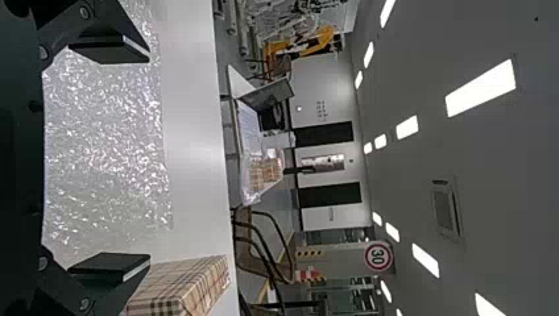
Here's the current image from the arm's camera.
farther from camera (the spot at pixel [224, 26] vs the spot at pixel [539, 163]) ... the spot at pixel [224, 26]
the spot at pixel [451, 128] distance from lens ... 12.0 feet
less depth (the spot at pixel [201, 148] vs the spot at pixel [476, 233]) ... the spot at pixel [201, 148]
Euclidean the spot at pixel [306, 125]–the spot at pixel [247, 74] ... 19.9 feet
the spot at pixel [539, 163] distance from the spot at pixel [224, 26] ... 12.0 feet
